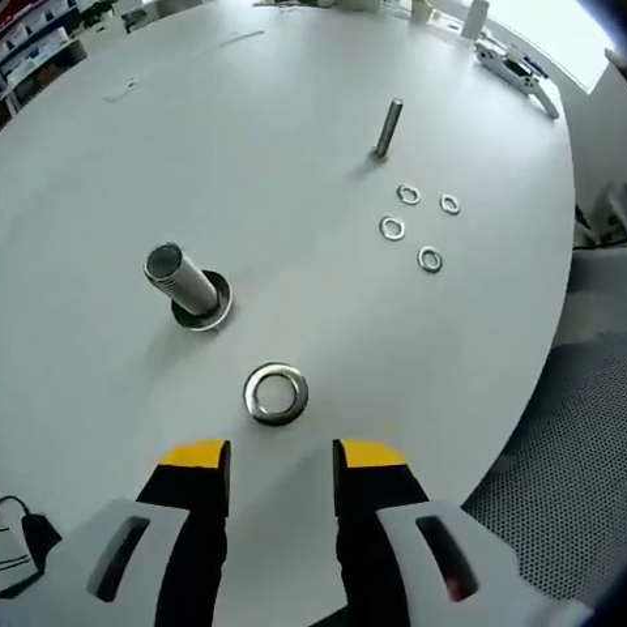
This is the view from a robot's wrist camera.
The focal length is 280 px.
teleop here, will the washer at [274, 418] fit between the pads at 1.7 centimetres open? Reply YES or NO.
NO
How far does the washer at [274, 418] lie from the point of view of this shot? No need to be exact. Don't use digits.
fifteen centimetres
